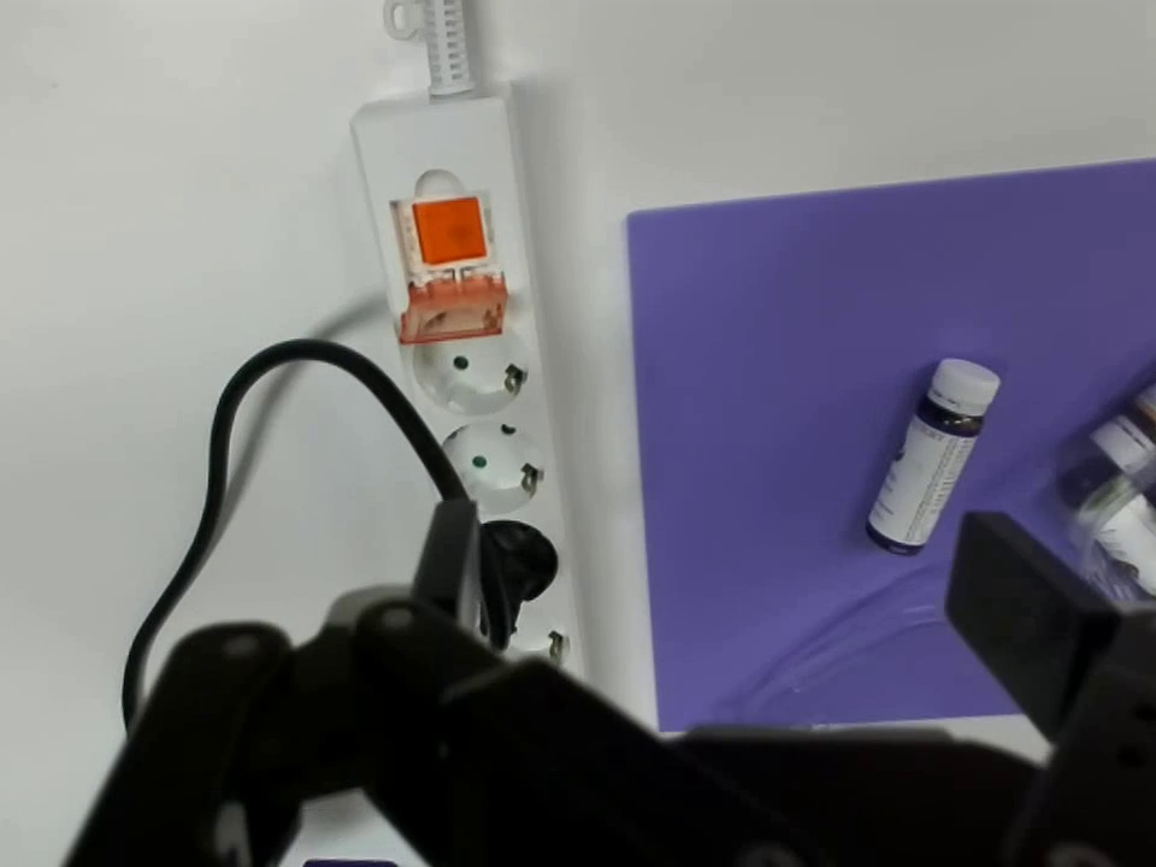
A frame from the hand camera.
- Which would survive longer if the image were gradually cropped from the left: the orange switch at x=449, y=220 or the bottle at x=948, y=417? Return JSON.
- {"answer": "the bottle"}
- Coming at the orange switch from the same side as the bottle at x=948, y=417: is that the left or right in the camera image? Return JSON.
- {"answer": "right"}
